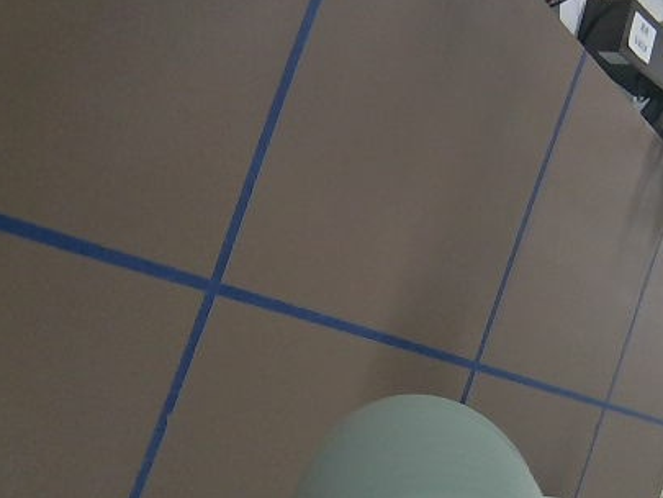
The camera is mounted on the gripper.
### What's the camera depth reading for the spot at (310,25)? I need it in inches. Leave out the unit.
23.2

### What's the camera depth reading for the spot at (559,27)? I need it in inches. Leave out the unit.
32.7

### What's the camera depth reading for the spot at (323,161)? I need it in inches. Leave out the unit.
24.8

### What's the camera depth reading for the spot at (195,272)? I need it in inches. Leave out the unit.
22.3

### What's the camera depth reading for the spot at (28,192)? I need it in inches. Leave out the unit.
18.5

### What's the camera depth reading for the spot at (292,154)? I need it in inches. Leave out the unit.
23.8

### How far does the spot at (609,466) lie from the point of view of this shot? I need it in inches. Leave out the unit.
47.5

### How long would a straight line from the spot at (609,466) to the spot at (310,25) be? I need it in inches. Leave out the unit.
36.9

